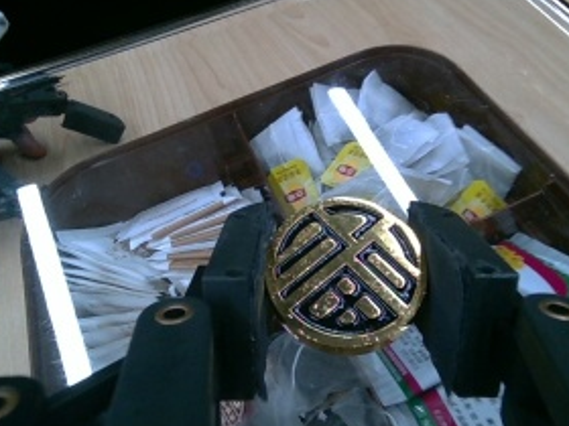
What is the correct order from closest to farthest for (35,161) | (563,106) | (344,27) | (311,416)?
(311,416)
(563,106)
(35,161)
(344,27)

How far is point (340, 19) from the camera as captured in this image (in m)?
0.385

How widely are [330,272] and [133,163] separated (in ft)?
0.651

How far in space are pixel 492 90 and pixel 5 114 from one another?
0.337 metres

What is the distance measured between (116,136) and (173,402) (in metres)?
0.315

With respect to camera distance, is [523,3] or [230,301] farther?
[523,3]

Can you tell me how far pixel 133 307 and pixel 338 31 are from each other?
0.286m

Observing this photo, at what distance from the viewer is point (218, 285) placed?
0.072 m

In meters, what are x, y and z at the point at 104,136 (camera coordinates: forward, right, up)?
(0.334, -0.134, 0.057)

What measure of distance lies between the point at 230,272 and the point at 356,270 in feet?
0.089

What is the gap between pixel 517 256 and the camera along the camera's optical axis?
21.4 cm

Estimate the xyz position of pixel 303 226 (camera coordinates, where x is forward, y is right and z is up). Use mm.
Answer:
(96, 4, -3)

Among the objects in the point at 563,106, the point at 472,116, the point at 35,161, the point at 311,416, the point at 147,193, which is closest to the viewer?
the point at 311,416

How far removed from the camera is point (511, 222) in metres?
0.224

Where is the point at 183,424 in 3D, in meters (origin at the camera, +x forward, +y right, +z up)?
(0.048, -0.011, -0.023)

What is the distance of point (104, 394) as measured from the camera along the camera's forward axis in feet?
0.212

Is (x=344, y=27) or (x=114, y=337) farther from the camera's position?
(x=344, y=27)

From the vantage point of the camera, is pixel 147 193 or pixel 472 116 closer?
pixel 472 116

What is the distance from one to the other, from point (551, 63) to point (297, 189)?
0.230m

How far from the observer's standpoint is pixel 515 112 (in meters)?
0.303

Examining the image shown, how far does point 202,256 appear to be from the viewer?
226 millimetres

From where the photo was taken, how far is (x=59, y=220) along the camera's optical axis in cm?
25.3

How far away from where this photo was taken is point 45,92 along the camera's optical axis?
307mm
